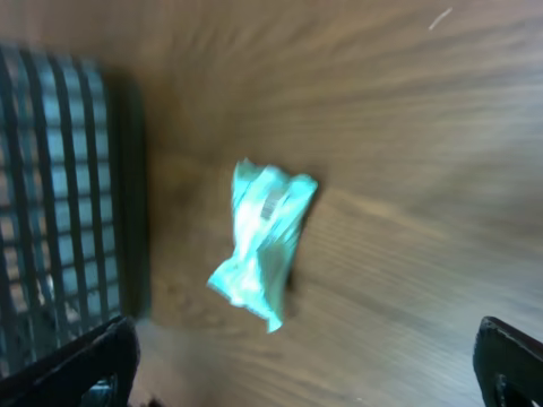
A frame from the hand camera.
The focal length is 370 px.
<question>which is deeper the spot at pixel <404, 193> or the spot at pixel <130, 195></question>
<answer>The spot at pixel <130, 195>.</answer>
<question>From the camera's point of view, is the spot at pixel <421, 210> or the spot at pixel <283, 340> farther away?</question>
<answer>The spot at pixel <283, 340>.</answer>
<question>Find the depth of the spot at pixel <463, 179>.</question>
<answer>206 mm.</answer>
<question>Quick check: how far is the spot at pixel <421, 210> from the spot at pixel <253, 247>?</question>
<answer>122 mm.</answer>
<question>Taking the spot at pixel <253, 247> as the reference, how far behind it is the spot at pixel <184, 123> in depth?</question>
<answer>117 mm.</answer>
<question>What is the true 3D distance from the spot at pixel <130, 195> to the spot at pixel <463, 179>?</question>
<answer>377 mm.</answer>
